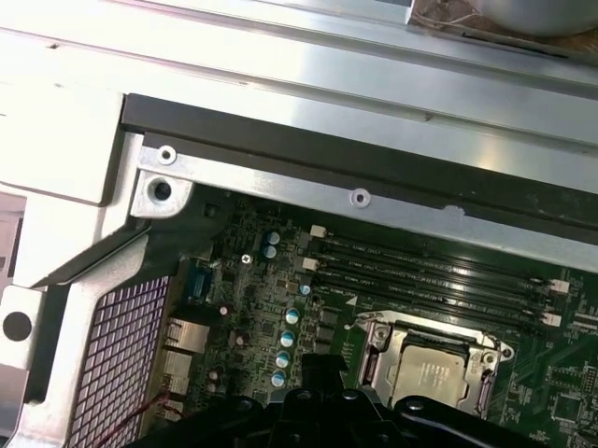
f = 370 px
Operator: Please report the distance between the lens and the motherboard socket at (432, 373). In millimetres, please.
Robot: 232 mm.
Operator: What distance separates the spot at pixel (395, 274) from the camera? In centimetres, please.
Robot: 24.0 cm.
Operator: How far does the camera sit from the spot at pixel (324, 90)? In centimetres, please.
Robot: 26.4 cm.
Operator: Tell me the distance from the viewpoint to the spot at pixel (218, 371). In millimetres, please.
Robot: 239 mm.
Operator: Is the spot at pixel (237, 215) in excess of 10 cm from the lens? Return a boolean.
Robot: True
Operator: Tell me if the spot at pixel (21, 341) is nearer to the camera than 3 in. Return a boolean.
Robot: False
